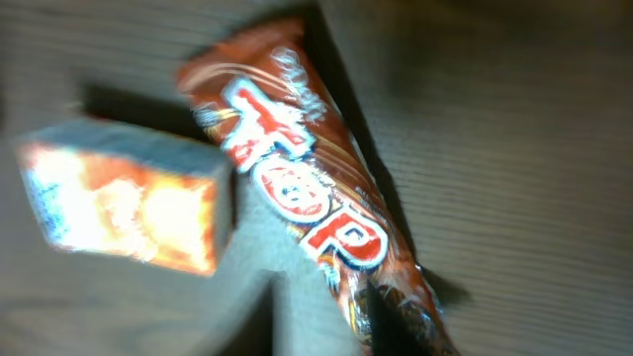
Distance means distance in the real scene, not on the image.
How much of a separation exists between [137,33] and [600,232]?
20.9cm

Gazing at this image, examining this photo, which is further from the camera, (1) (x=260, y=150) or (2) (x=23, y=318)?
(2) (x=23, y=318)

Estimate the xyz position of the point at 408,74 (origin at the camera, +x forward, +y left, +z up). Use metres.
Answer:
(0.117, -0.035, 0.037)

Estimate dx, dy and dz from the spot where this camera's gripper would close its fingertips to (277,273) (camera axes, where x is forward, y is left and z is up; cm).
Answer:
(7.9, 1.9, -1.7)

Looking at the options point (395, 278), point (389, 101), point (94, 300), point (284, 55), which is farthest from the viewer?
point (94, 300)

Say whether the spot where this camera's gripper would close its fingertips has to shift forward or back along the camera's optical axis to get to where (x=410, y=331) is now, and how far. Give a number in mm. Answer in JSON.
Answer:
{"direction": "back", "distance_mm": 35}

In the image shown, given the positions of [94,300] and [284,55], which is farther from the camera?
[94,300]

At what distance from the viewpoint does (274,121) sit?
110 millimetres

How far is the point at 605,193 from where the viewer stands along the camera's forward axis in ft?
0.428

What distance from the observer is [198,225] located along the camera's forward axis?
126 mm

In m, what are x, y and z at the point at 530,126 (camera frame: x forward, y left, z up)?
(0.121, -0.082, 0.019)

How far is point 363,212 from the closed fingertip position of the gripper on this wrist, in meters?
0.041

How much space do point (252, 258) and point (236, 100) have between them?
0.092m

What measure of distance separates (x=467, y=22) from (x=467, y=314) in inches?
5.77

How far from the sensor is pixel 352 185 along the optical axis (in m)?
0.119

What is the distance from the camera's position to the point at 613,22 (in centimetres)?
10.2

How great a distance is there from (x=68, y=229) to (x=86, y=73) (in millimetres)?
65

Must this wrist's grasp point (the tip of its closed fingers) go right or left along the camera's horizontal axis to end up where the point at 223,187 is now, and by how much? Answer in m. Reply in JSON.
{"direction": "left", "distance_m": 0.037}

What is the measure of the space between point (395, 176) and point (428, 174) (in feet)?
0.045

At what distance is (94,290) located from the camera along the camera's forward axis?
197mm

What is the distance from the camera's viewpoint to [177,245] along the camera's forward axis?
0.132 meters

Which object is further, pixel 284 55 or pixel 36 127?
pixel 36 127

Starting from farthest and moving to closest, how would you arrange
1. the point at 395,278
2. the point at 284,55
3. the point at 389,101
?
the point at 395,278 > the point at 389,101 > the point at 284,55

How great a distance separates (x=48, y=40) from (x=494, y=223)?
0.656ft

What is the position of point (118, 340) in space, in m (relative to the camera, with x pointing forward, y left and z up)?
(0.221, 0.136, -0.114)

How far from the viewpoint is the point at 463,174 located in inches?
5.25

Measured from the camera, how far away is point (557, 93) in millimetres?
114
